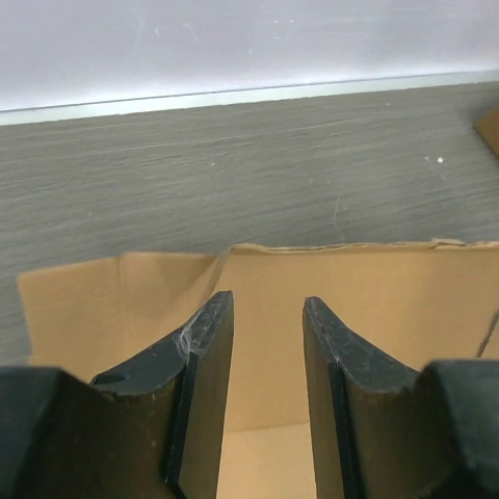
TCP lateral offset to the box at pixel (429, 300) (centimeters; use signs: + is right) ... 14.3
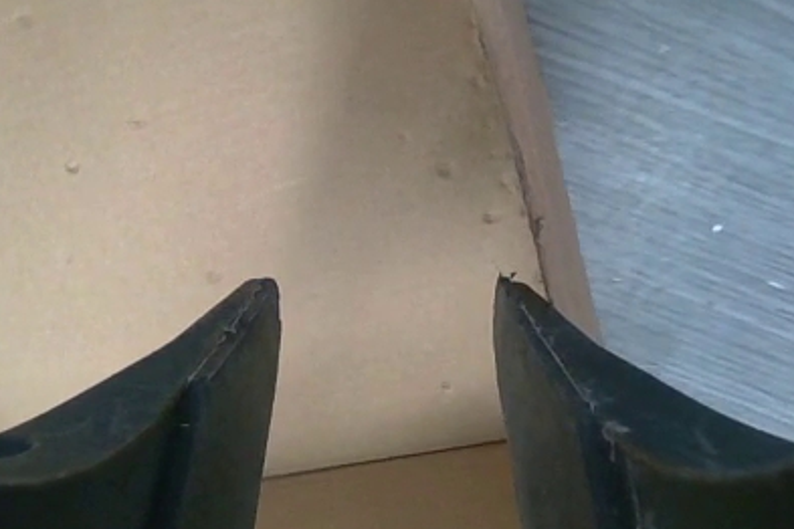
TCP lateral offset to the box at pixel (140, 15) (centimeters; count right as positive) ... -5.6
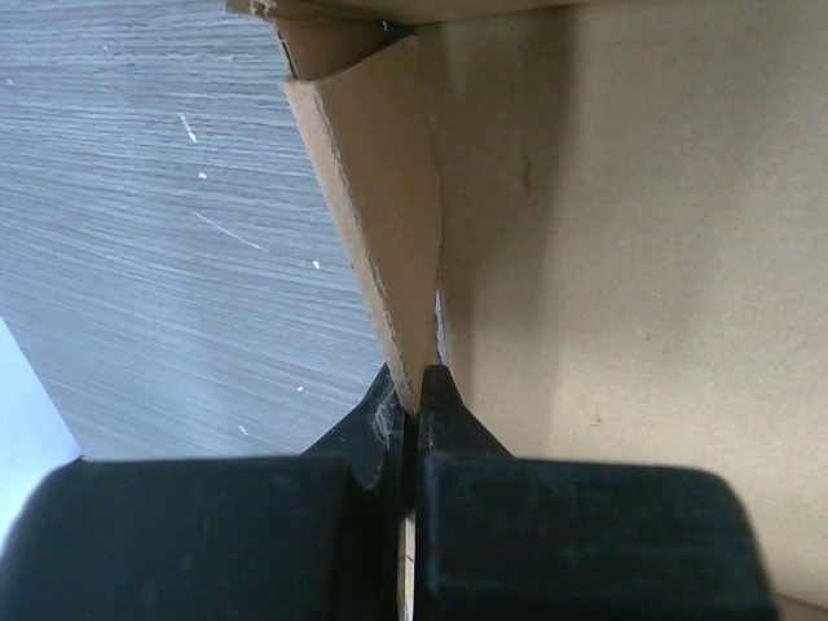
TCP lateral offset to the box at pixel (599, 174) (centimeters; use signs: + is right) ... 4.9
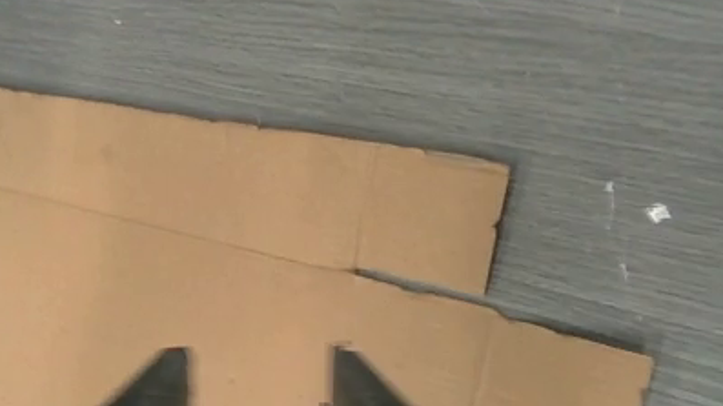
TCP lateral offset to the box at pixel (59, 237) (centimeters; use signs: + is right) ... -11.6
